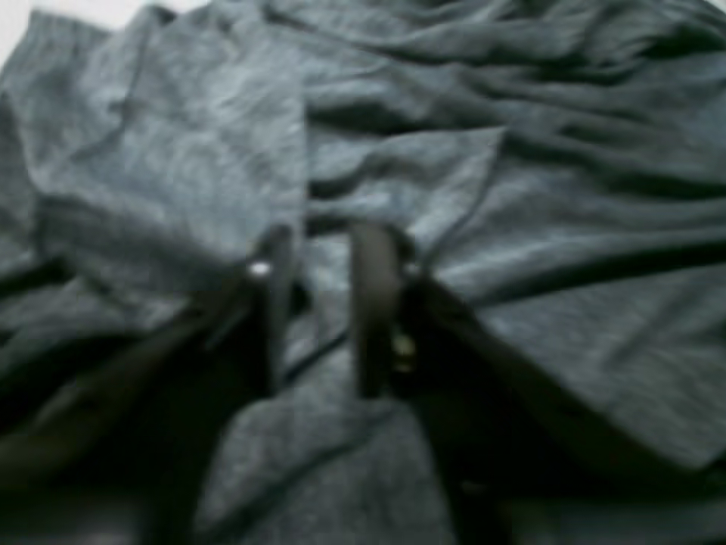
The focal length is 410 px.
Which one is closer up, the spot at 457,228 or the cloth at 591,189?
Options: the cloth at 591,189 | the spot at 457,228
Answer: the spot at 457,228
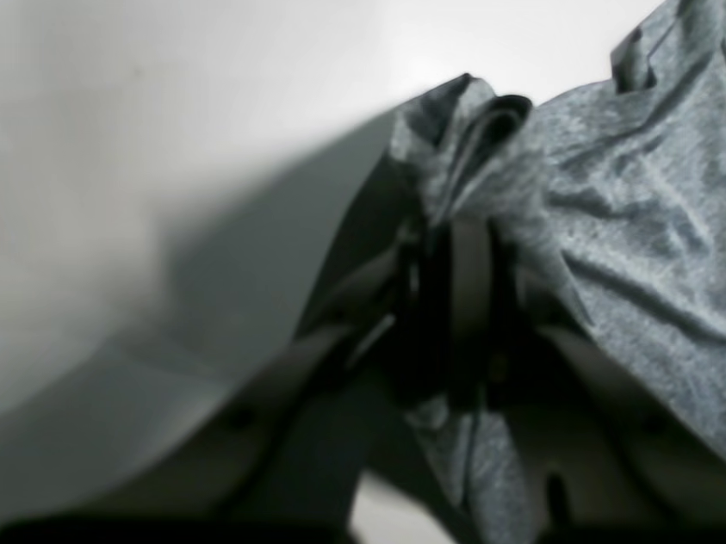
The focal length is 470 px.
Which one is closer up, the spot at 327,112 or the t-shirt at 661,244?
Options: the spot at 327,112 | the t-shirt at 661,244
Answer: the spot at 327,112
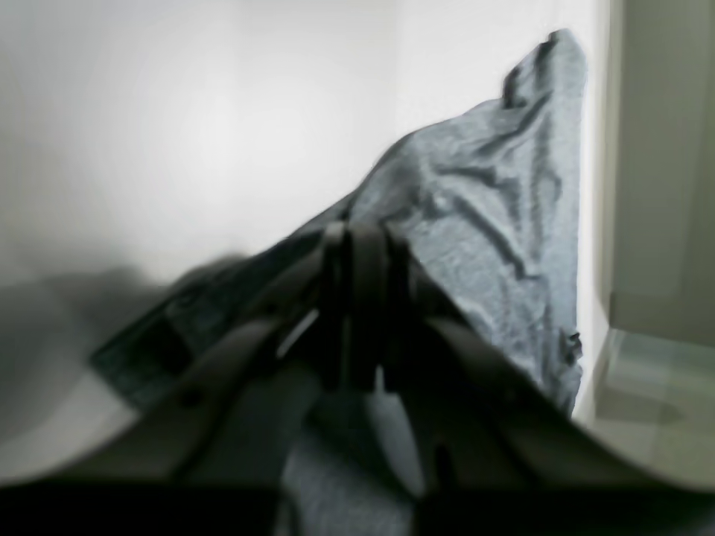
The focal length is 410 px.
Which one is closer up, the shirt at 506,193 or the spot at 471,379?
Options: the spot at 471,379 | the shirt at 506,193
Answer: the spot at 471,379
